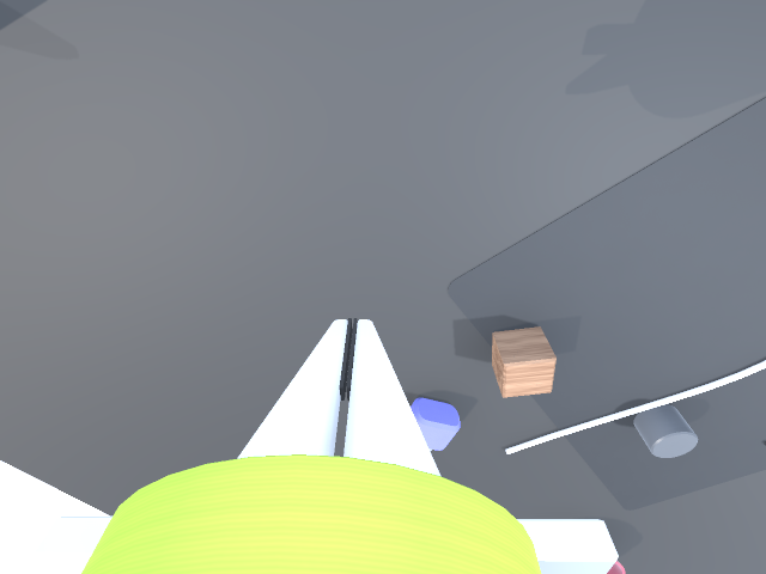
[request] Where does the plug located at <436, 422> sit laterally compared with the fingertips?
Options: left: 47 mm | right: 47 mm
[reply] right: 47 mm
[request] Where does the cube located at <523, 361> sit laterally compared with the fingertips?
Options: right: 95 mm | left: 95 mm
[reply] right: 95 mm
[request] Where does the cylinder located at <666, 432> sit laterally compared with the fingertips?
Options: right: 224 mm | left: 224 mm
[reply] right: 224 mm
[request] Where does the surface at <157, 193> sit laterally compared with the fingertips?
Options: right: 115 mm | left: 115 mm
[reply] left: 115 mm
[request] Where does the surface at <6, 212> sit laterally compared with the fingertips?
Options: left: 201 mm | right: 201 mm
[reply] left: 201 mm
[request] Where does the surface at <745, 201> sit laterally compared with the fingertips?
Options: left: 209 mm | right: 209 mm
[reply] right: 209 mm
